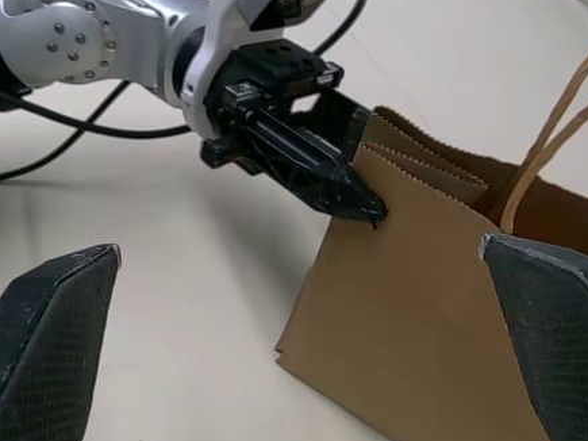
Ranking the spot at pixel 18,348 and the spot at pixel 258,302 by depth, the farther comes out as the spot at pixel 258,302.
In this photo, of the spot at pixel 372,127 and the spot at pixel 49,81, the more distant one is the spot at pixel 49,81.
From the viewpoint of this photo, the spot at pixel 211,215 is three hundred seventy millimetres away.
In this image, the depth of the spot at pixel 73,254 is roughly eighty-eight millimetres.
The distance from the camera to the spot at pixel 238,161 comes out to two hundred seventy-six millimetres.
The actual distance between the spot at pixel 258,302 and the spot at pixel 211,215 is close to seventy-four millimetres.
